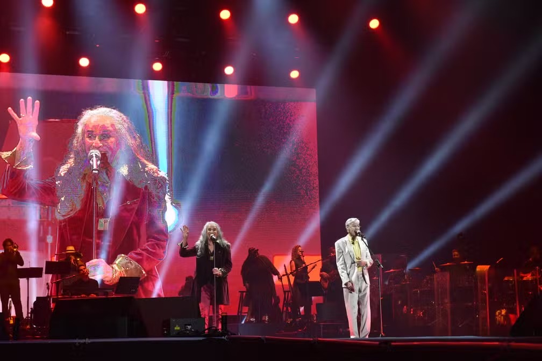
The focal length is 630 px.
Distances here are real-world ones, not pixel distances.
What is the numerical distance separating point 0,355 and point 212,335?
1.20 m

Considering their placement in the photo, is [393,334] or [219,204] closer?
[393,334]

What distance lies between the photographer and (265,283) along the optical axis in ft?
37.0

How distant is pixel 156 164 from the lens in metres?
11.7

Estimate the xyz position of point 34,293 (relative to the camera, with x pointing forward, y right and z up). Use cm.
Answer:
(1095, -409, -195)

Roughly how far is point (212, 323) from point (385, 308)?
12.0 feet

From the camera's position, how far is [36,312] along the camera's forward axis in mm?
9695

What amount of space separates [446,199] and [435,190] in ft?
0.84

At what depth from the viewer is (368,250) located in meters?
8.27

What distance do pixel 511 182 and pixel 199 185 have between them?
566 centimetres

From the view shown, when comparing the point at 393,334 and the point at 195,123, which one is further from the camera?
the point at 195,123

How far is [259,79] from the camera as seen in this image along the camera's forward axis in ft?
40.6

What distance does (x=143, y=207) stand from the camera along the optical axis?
37.8ft

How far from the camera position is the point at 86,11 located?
35.1ft

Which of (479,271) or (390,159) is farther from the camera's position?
(390,159)

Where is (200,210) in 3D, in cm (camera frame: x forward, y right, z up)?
(1172, -131, -55)

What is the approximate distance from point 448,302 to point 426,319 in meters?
0.65

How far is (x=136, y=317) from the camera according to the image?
4520 millimetres

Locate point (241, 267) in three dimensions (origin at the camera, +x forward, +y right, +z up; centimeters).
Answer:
(1170, -55, -161)

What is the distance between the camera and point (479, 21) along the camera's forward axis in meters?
11.2

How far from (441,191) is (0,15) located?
8.51m
